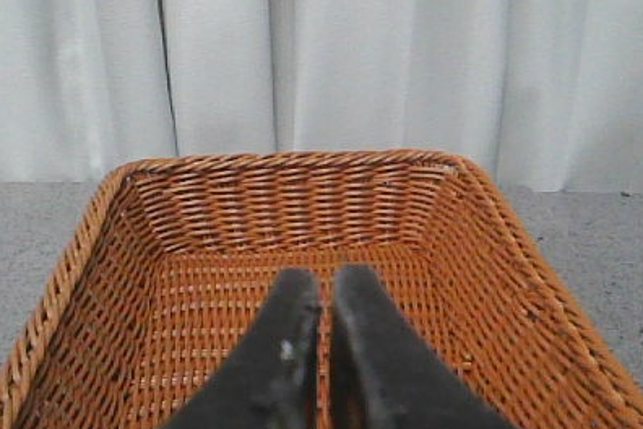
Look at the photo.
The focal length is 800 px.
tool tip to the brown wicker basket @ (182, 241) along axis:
0.368 m
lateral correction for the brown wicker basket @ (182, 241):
left
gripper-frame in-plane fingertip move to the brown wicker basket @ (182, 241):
left by 0.086 m; down by 0.176 m
